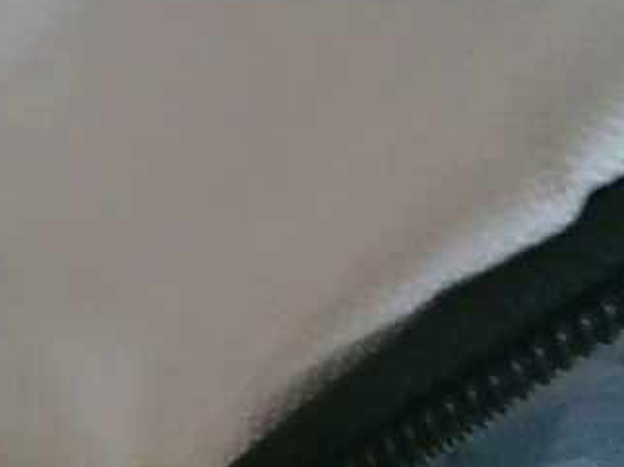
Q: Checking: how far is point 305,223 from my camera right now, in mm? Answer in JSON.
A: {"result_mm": 148}
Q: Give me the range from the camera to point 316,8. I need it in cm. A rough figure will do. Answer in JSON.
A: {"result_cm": 14}
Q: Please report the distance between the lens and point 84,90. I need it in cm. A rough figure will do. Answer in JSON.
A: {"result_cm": 16}
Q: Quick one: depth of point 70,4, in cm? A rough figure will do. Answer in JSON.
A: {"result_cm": 15}
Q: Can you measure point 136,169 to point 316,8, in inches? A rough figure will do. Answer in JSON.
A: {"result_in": 2}
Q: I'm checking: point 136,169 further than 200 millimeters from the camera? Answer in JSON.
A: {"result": false}
